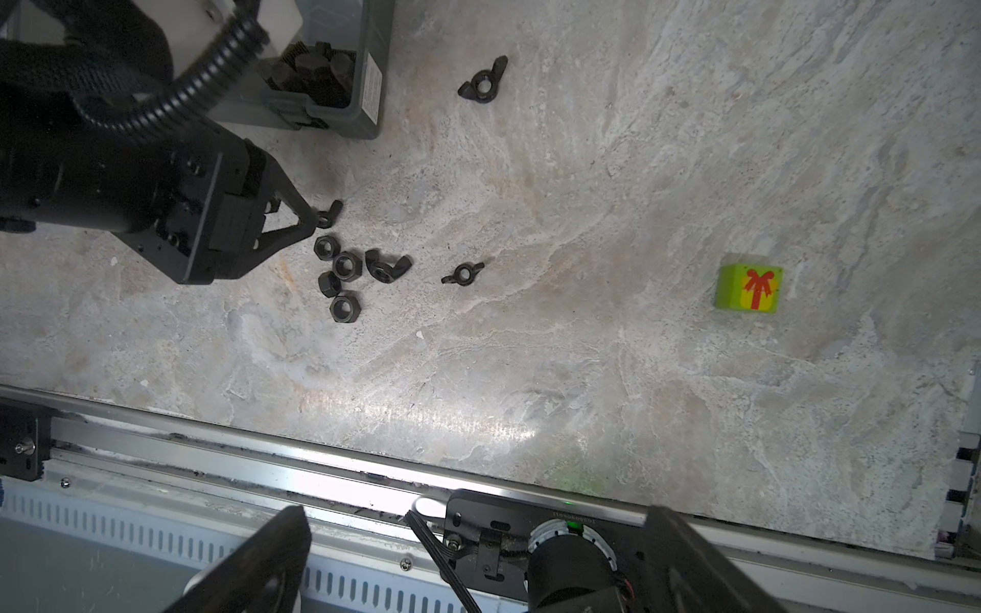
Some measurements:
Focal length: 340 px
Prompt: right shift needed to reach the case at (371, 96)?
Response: no

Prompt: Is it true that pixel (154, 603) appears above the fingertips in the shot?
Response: no

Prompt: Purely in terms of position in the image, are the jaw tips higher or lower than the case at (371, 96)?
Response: lower

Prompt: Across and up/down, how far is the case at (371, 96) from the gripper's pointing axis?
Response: left 3.2 inches, then up 4.5 inches

